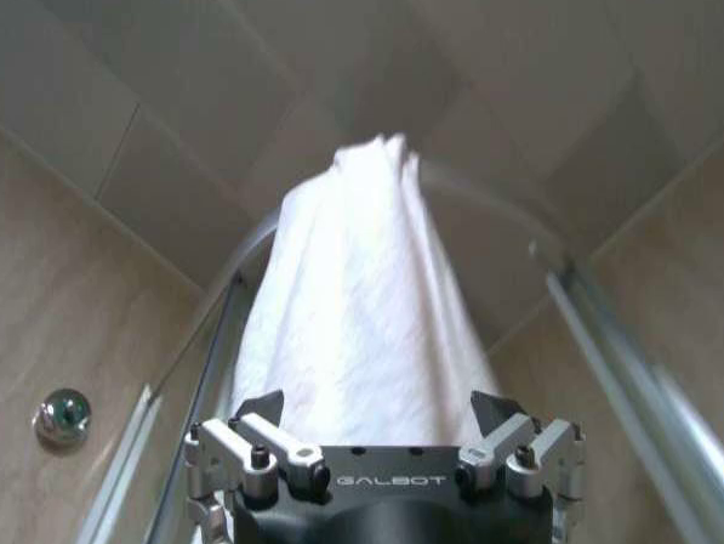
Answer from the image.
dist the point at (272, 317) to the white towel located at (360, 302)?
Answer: 134 millimeters.
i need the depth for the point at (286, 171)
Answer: 1063 millimeters.
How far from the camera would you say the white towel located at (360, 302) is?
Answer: 347 millimeters.
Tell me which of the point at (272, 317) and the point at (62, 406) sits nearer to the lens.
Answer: The point at (272, 317).
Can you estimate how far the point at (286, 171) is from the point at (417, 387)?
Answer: 881 millimeters.
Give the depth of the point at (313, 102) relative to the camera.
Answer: 984 millimeters.
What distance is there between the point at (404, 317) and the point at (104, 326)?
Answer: 936 millimeters.
